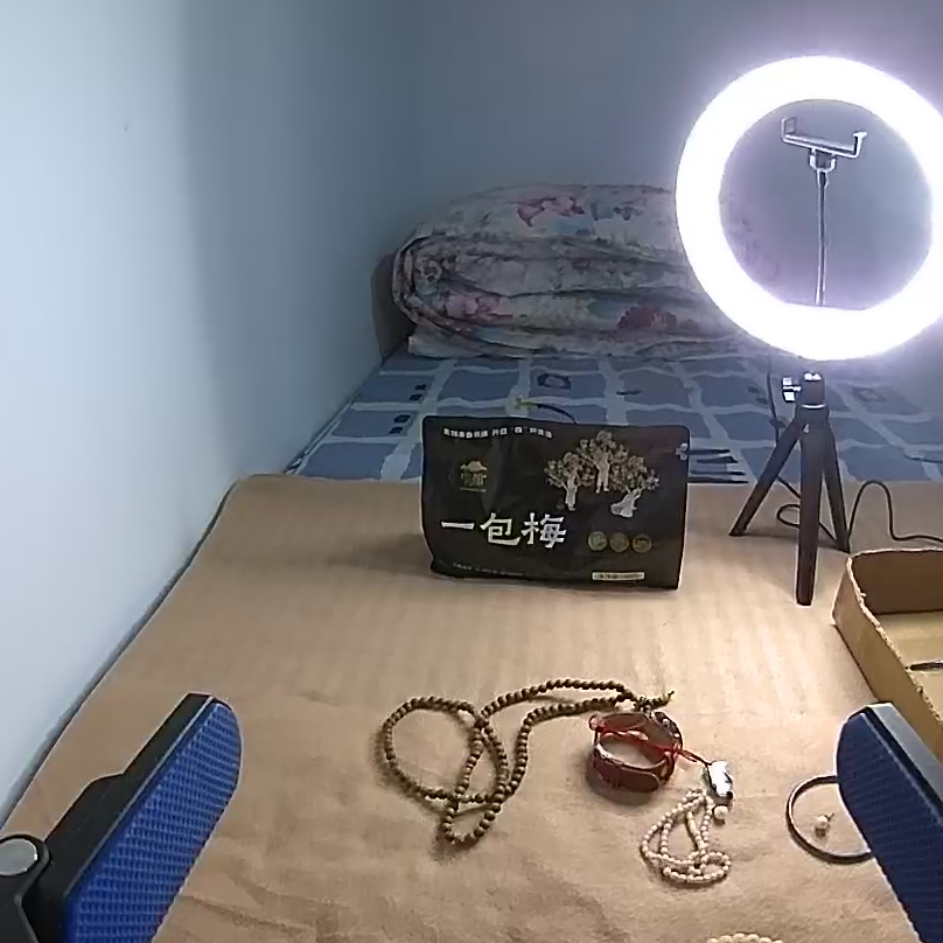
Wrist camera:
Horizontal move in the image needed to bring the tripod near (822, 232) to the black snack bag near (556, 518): left.
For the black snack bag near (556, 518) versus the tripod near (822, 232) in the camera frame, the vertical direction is down.
